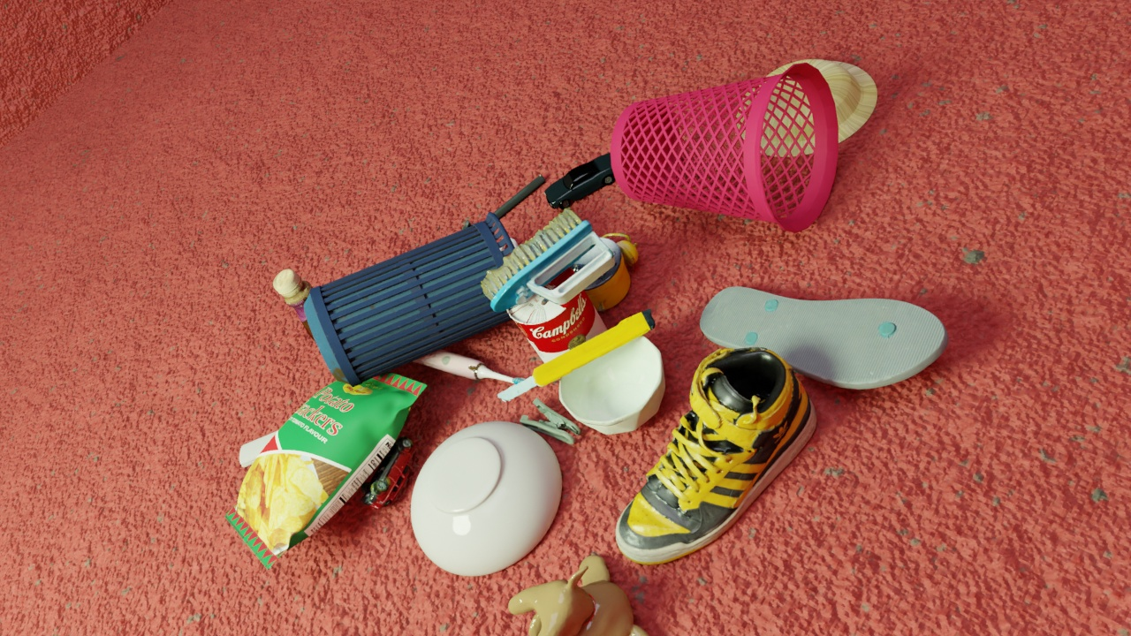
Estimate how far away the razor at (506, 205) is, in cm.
117.9
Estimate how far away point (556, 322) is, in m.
0.89
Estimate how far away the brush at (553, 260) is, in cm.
86.3
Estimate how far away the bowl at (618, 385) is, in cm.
87.7
